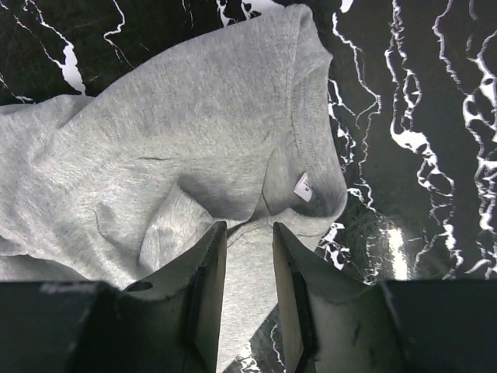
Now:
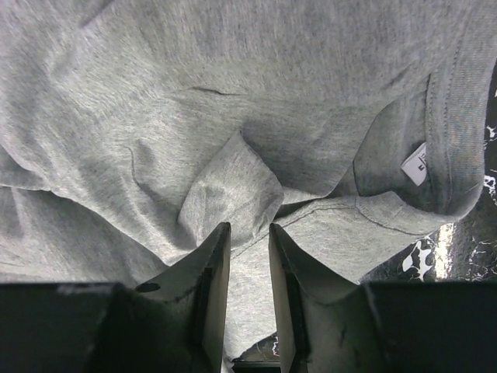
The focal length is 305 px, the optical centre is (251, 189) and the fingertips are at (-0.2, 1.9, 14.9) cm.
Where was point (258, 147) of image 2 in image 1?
[192, 193]
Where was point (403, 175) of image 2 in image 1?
[296, 196]
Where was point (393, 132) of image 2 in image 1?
[280, 168]
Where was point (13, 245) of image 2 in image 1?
out of view
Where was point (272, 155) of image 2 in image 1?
[204, 197]
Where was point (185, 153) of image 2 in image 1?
[138, 206]
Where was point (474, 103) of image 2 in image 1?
[326, 143]
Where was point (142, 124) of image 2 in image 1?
[103, 189]
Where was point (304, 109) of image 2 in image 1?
[218, 161]
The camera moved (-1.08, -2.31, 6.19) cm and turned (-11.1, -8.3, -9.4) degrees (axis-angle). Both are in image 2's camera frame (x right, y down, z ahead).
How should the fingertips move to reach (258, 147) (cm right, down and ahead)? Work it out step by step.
Same point in image 1: (192, 193)
Lens distortion: small
Without the rotation = (192, 193) rotated by (11.1, 8.3, 9.4) degrees = (241, 128)
Parallax in y = 128 − 147 = -19 px
Pixels from centre = 128 − 189 = -61 px
Depth = (focal length × move down − pixels from centre × move ahead) / parallax = (305 × (-2.31) − (-61) × 6.19) / (-19) = (-704.55 − (-377.59)) / (-19) = -326.96 / (-19) = 17.2 cm
Right of the camera = (x − centre x) × depth / focal length = (258 − 251) × 17.2 / 305 = 0.4 cm
Down from the camera = (y − centre y) × depth / focal length = (147 − 189) × 17.2 / 305 = -2.4 cm
Offset = (right, down, depth) − fingertips = (0.4, -2.4, 17.2) − (-0.2, 1.9, 14.9) = (0.6, -4.3, 2.3) cm
Between the fingers? no
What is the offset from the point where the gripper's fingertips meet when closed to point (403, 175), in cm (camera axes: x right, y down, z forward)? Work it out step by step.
Same point in image 1: (296, 196)
Lens distortion: small
Without the rotation = (296, 196) rotated by (11.1, 8.3, 9.4) degrees = (346, 147)
Parallax in x = 346 − 403 = -57 px
Pixels from centre = 346 − 251 = 95 px
Depth = (focal length × move right − pixels from centre × move ahead) / parallax = (305 × (-1.08) − 95 × 6.19) / (-57) = (-329.4 − 588.05) / (-57) = -917.45 / (-57) = 16.1 cm
Right of the camera = (x − centre x) × depth / focal length = (403 − 251) × 16.1 / 305 = 8.0 cm
Down from the camera = (y − centre y) × depth / focal length = (175 − 189) × 16.1 / 305 = -0.7 cm
Offset = (right, down, depth) − fingertips = (8.0, -0.7, 16.1) − (-0.2, 1.9, 14.9) = (8.2, -2.6, 1.2) cm
Between the fingers? no
